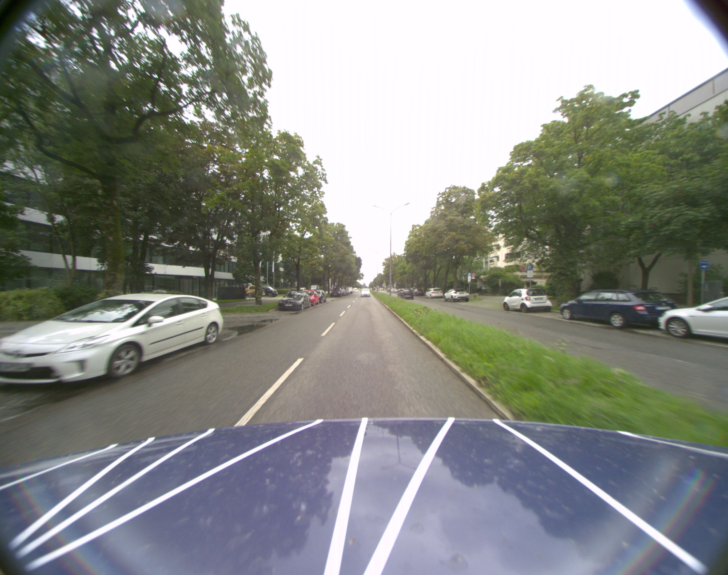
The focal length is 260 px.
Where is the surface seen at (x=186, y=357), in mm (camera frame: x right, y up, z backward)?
(-4662, -1741, -6643)

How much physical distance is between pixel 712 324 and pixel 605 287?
20.1 m

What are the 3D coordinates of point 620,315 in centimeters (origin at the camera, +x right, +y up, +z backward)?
(981, -96, -982)

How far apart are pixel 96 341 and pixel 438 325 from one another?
26.7 ft

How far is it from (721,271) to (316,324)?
26044mm

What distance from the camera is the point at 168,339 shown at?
585 centimetres

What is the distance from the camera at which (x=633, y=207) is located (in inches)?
607

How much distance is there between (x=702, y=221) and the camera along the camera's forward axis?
8.63m

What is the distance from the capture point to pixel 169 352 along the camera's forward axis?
5.90 meters

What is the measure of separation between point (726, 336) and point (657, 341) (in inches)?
54.2

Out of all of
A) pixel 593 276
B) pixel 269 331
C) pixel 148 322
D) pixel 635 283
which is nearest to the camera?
pixel 148 322

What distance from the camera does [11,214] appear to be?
14953 millimetres

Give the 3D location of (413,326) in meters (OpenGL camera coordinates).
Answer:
(1.67, -1.24, -8.82)

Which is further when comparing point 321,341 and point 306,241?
point 306,241

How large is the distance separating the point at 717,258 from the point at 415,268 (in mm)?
43290

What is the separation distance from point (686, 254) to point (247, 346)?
16612 millimetres

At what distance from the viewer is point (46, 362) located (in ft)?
13.1

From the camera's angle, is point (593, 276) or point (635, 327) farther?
point (593, 276)

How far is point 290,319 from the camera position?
14.7 meters

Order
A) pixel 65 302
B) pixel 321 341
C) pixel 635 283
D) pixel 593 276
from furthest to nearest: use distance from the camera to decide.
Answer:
pixel 593 276 > pixel 635 283 > pixel 65 302 > pixel 321 341

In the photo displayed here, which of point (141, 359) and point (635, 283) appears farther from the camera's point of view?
point (635, 283)

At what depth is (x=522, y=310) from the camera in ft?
53.1

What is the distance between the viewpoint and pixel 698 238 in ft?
31.8
